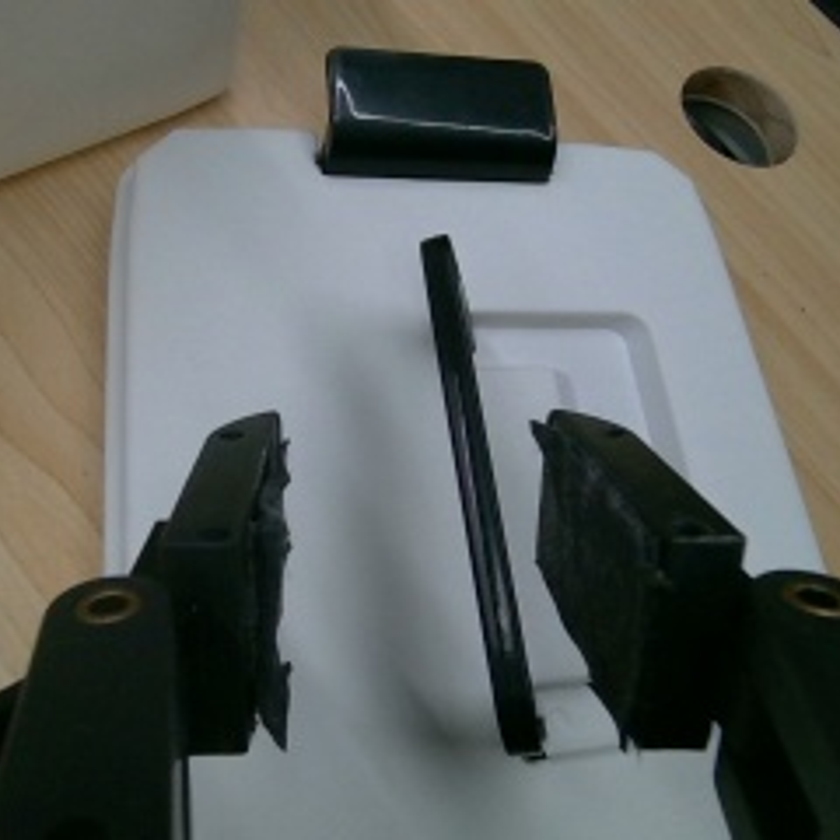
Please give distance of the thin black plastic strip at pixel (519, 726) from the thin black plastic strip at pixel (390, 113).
My estimate is 6.2 inches.

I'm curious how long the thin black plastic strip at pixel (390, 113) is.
Approximately 2.6 inches.

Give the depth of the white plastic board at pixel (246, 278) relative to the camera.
That's 7.6 inches.

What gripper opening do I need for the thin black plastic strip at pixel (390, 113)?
I'd say 1.3 inches.

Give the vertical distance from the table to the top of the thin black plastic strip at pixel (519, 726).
Its top is 2.4 inches up.

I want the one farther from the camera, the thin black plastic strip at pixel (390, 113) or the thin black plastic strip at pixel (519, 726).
The thin black plastic strip at pixel (390, 113), I'd say.

